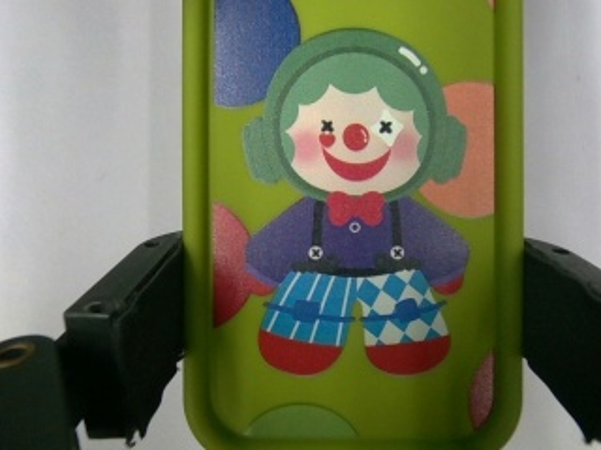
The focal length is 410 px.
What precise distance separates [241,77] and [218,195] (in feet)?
0.085

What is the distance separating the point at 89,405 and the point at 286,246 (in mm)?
45

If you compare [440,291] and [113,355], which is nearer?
[113,355]

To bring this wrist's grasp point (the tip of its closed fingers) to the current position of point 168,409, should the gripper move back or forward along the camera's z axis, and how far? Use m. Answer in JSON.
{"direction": "forward", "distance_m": 0.047}

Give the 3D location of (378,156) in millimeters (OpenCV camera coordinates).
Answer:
(17, -15, 87)

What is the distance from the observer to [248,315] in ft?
0.289

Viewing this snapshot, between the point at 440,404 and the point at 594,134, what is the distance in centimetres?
15.3

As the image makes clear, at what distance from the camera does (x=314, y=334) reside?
8.8cm

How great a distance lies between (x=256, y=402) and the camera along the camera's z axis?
8.8 centimetres

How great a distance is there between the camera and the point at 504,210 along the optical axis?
0.086 meters

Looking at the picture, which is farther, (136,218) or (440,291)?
(136,218)

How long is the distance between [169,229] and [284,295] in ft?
0.302

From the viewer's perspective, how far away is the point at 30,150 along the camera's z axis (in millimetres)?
165

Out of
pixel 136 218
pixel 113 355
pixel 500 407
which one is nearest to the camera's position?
pixel 113 355

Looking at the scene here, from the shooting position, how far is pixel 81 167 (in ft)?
0.542

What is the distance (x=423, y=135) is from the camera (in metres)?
0.087

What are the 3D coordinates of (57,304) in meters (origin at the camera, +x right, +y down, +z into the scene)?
(-0.096, 0.031, 0.162)

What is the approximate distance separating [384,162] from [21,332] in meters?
0.157

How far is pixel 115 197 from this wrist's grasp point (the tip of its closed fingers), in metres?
0.102

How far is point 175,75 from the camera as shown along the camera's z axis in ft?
0.554

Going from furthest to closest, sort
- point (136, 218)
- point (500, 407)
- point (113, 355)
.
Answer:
point (136, 218) → point (500, 407) → point (113, 355)

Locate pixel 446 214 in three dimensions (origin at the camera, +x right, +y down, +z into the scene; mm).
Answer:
(31, -2, 87)

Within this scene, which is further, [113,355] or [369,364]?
[369,364]

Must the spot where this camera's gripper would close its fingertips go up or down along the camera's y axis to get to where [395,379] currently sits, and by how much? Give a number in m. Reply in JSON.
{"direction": "down", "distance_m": 0.027}

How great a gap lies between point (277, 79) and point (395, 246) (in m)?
0.044

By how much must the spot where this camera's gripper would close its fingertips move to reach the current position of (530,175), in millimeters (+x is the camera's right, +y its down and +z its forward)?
(87, -28, 60)

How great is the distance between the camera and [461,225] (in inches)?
3.42
